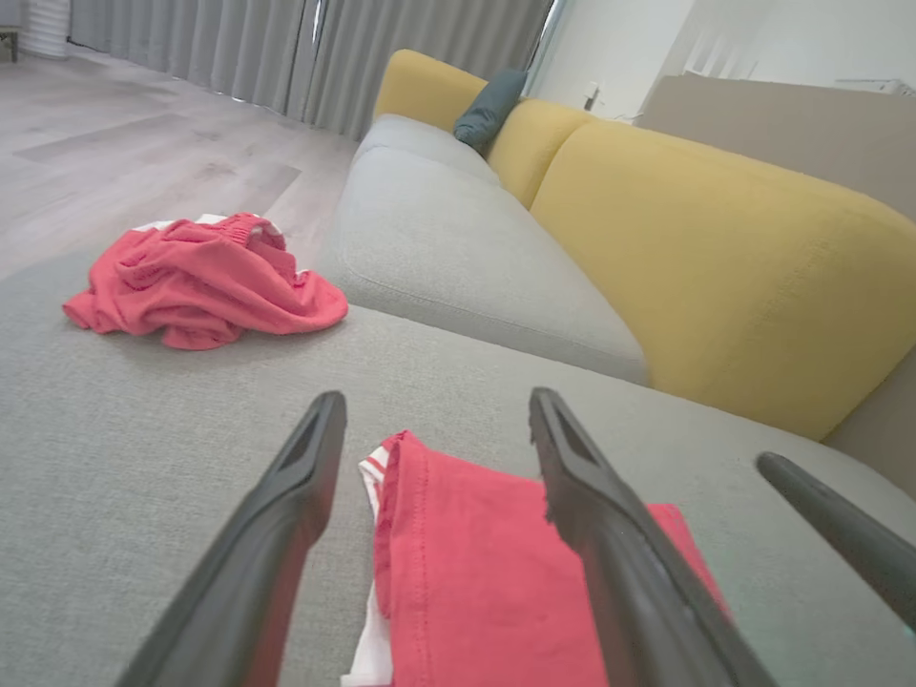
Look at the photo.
**Question:** What would a ruler say the crumpled garment near (206, 281) is, lengthwise in inches? Number only.
**Answer:** 7.1

**Question:** Is the breadth of the crumpled garment near (206, 281) smaller than 8 inches? Return a boolean.
**Answer:** true

**Question:** From where this photo was taken, how far away is the folded garment near (482, 572) in inches? Number only.
**Answer:** 8.6

